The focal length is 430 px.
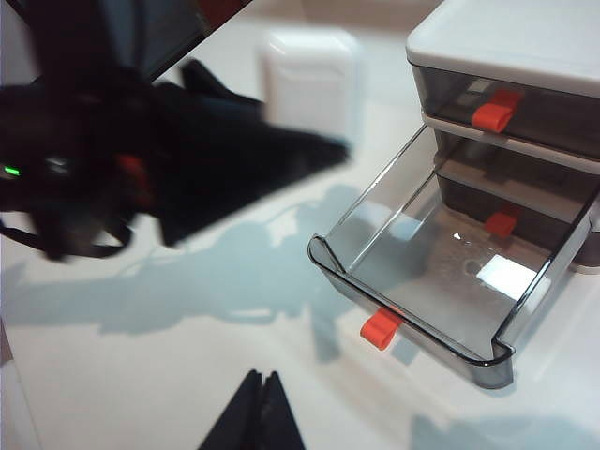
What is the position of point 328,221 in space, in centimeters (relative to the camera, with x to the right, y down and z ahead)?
(2.2, -0.2, 41.1)

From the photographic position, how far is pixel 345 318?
338 millimetres

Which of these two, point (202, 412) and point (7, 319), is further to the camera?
point (7, 319)

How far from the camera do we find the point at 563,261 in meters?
0.22

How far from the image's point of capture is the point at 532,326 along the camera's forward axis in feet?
0.93

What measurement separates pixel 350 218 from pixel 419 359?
111mm

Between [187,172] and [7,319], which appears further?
[7,319]

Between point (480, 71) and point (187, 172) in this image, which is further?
point (480, 71)

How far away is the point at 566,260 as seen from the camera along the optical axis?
8.91 inches

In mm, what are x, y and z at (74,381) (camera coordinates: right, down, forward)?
(-220, 150, 407)

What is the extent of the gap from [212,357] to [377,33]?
1.584ft

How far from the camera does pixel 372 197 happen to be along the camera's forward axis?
0.943 feet

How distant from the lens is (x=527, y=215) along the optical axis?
0.29m

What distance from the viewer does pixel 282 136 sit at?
0.18 m

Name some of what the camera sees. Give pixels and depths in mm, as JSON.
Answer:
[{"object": "open drawer", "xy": [441, 271], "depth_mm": 332}]

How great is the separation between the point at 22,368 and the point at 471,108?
49.2 cm

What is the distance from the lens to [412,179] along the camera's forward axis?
31.0 cm

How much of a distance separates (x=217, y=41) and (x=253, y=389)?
0.83 meters
